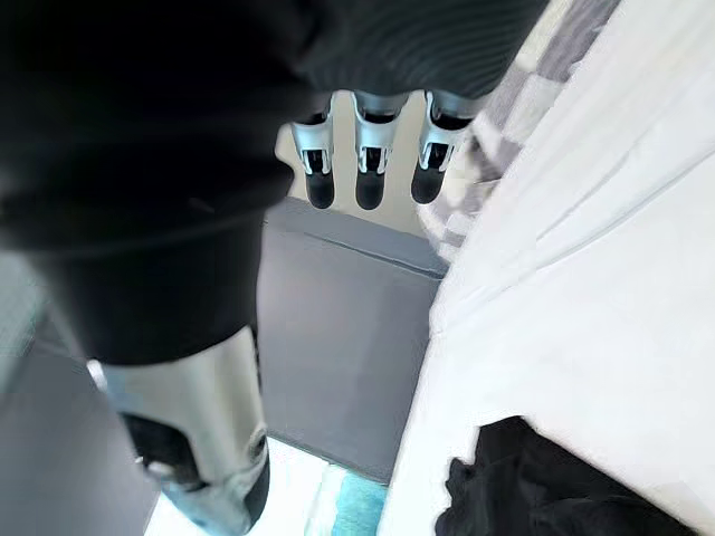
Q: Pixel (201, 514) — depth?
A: Pixel (201, 514) sits about 0.08 meters away.
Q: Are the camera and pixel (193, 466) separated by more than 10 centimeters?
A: No
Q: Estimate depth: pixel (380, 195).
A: The depth is 0.19 meters.
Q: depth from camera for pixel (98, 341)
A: It's about 0.06 meters away.
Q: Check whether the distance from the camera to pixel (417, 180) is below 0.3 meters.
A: Yes
